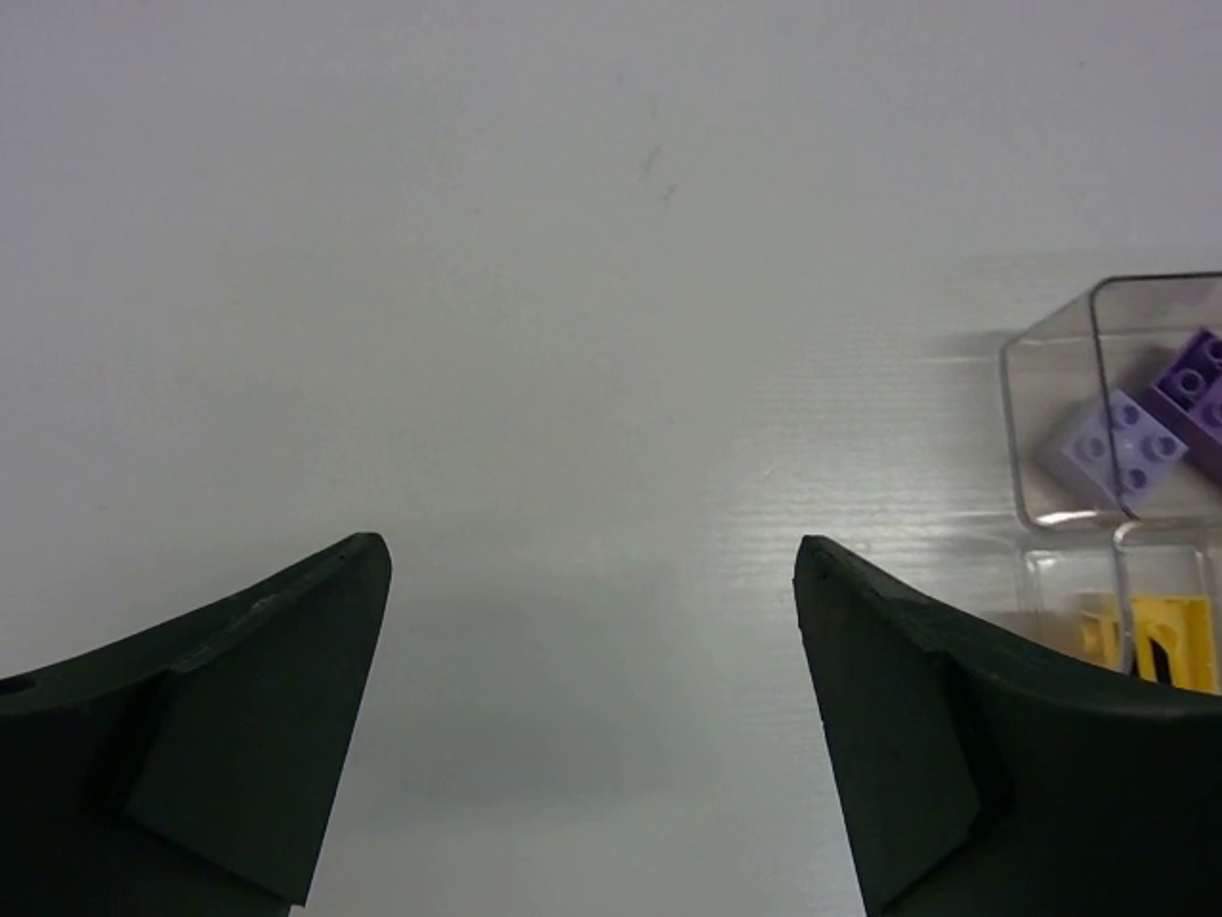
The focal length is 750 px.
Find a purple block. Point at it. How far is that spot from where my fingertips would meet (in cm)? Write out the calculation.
Where the fingertips would meet: at (586, 551), depth ≈ 14.9 cm
Purple block: at (1075, 457), depth ≈ 26.2 cm
Ahead = object depth - fingertip depth = 26.2 - 14.9 = 11.3 cm
Right of the fingertips ≈ 16.9 cm
Down from the fingertips ≈ -2.0 cm
Distance = √(ahead² + right² + down²) = √(11.3² + 16.9² + (-2.0)²) = 20.4 cm
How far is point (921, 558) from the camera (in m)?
0.278
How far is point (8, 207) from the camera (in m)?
0.309
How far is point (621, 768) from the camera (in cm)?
27.1
